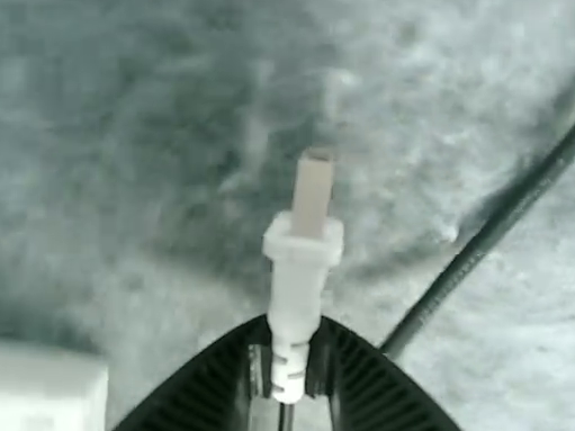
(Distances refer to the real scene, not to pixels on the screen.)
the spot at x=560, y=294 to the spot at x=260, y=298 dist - 3 inches
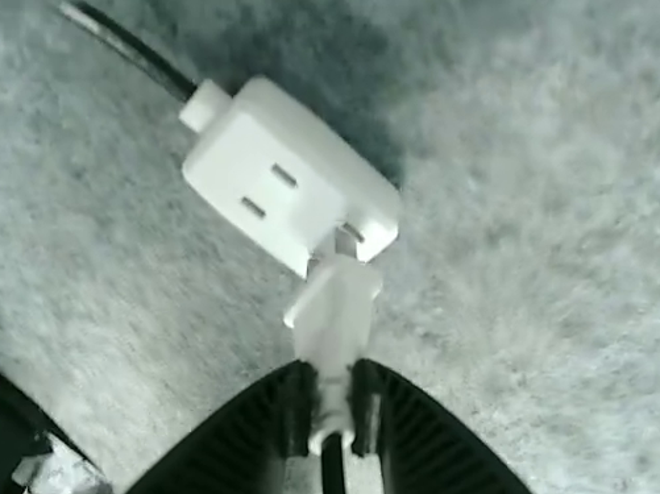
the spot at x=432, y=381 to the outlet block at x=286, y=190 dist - 4 inches
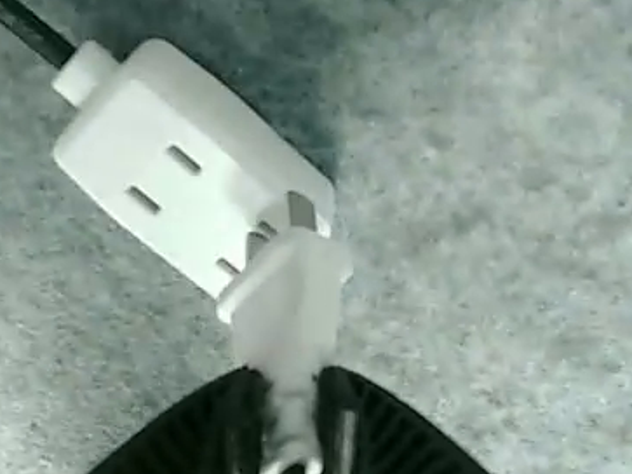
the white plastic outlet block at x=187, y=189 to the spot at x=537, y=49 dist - 3 inches
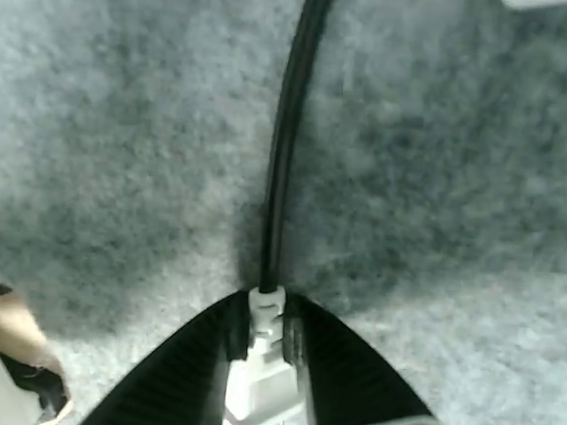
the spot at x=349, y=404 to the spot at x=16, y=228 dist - 4 inches
